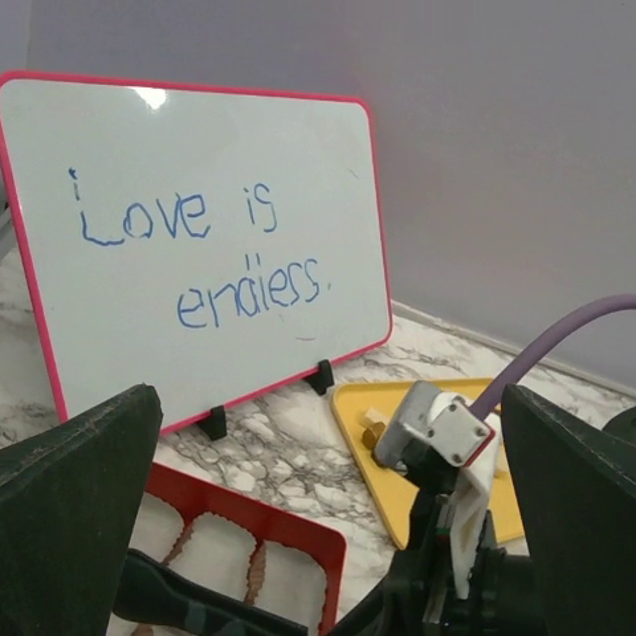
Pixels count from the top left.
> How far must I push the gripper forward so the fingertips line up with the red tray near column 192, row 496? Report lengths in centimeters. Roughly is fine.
11 cm.
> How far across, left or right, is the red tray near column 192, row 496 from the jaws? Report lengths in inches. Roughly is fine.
Left: 5 in.
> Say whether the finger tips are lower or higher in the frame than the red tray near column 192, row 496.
Higher.
